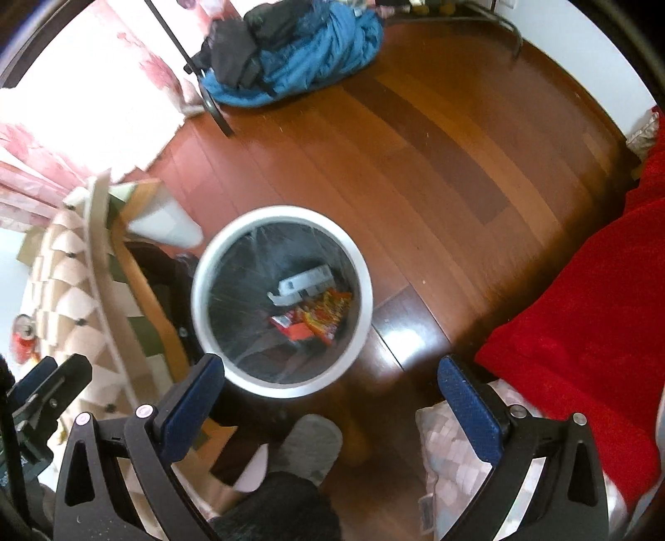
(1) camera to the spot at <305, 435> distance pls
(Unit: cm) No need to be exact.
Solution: Roughly 48 cm.
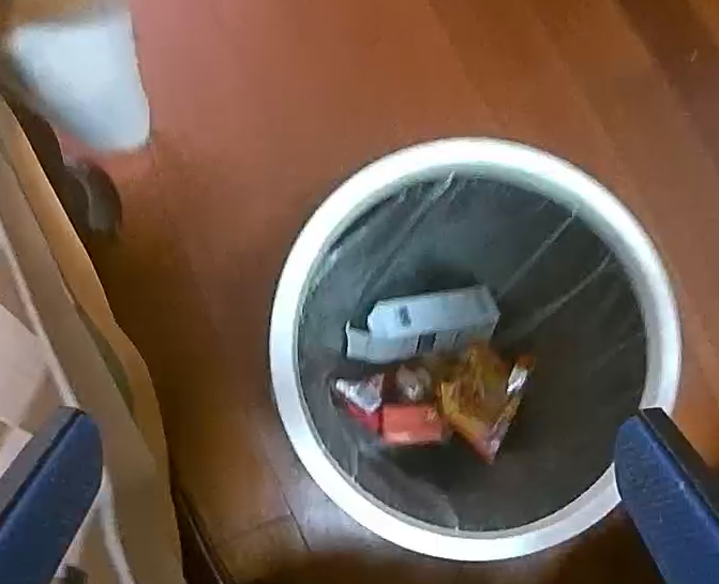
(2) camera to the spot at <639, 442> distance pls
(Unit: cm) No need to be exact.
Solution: Roughly 11 cm.
